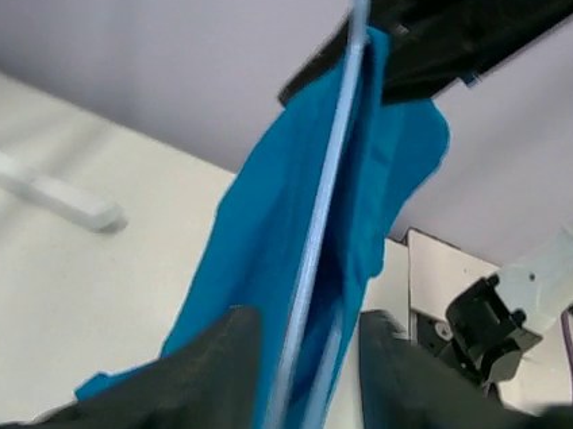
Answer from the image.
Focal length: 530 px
1. Who's closer to the camera, the point at 79,282 or the point at 516,188?
The point at 79,282 sits closer.
2. Report the depth value at the point at 443,8. Answer in cm. Round it.
22 cm or so.
3. Tell me if the point at 529,279 is beyond 40 cm from the camera. (yes/no)
yes
4. Checking: how far is the point at 160,115 from my camera right now? Answer in cm. Round it.
Approximately 81 cm.
5. What's the distance from my viewpoint to the point at 8,122? Answer in cm. Round it.
Maybe 68 cm.
6. I want to know how far the point at 415,256 is from the camera. Answer in cm. Round it.
Approximately 77 cm.
